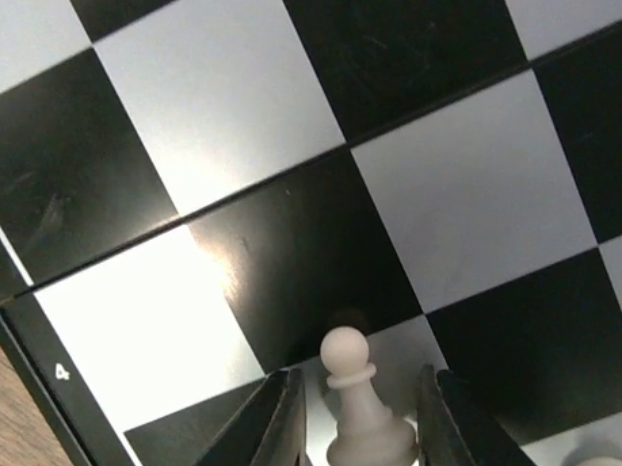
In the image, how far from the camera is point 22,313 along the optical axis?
0.336 ft

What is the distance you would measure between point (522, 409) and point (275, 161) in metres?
0.06

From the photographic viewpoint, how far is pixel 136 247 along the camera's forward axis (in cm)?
9.6

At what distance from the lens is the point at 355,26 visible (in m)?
0.08

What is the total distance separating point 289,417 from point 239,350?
0.079 ft

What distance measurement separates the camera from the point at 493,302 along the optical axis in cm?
9.0

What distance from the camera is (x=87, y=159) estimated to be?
0.09 m

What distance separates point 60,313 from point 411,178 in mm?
69

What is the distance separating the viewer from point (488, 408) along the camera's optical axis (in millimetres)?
95

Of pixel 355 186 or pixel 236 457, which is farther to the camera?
pixel 355 186

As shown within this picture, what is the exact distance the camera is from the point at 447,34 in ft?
0.26

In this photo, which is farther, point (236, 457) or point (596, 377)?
point (596, 377)

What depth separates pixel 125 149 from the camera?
0.300 feet

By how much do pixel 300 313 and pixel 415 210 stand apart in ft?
0.09

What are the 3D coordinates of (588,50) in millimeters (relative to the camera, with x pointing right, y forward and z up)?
(43, 78, 28)

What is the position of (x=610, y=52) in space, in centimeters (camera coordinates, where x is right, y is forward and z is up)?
(4.7, 7.7, 2.8)

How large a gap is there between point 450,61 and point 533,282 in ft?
0.13

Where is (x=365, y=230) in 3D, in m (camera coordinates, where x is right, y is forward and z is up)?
(0.009, 0.090, 0.000)

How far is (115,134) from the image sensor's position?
0.299 feet

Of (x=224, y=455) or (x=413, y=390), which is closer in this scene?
(x=224, y=455)

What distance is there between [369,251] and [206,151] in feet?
0.11
